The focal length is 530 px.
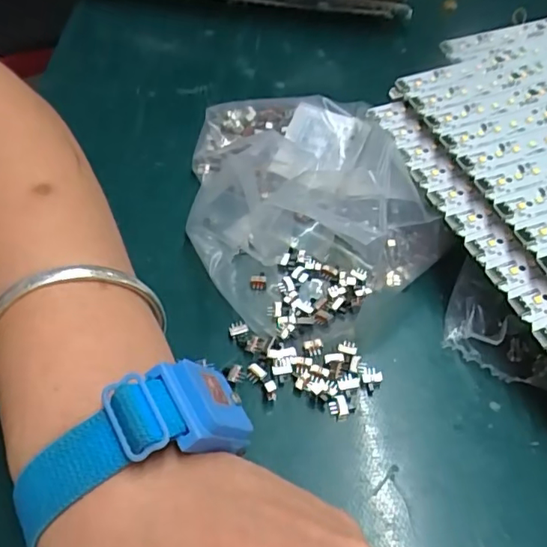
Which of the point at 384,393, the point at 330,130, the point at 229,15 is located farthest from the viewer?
the point at 229,15

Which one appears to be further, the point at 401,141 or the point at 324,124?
the point at 324,124

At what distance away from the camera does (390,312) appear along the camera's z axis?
27.2 centimetres

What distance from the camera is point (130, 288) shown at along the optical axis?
19.2 centimetres

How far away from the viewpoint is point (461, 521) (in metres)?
0.208

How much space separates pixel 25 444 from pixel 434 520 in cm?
15.3

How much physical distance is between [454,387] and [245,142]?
0.190 m

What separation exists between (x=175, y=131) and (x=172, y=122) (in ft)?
0.053

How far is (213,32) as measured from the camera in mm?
475

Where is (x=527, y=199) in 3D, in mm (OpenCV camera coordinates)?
(125, -36, 262)

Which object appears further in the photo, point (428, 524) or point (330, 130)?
point (330, 130)

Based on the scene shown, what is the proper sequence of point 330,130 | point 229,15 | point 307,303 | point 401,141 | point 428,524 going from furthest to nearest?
point 229,15
point 330,130
point 401,141
point 307,303
point 428,524

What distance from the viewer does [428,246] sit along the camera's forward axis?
0.292 meters

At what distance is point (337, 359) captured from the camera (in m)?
0.249

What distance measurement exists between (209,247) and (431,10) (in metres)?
0.367

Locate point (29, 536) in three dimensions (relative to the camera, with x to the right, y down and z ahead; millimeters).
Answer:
(-67, 73, 147)

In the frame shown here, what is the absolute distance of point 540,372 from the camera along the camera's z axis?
0.797ft

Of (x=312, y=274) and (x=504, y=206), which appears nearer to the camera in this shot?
(x=504, y=206)

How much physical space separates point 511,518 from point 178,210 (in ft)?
0.755

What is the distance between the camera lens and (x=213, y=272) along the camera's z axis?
286 millimetres

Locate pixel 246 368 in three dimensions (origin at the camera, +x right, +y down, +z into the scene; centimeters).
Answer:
(-1.2, 4.4, 24.8)

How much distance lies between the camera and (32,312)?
0.558 ft

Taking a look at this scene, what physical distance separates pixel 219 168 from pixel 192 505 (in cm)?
23.1
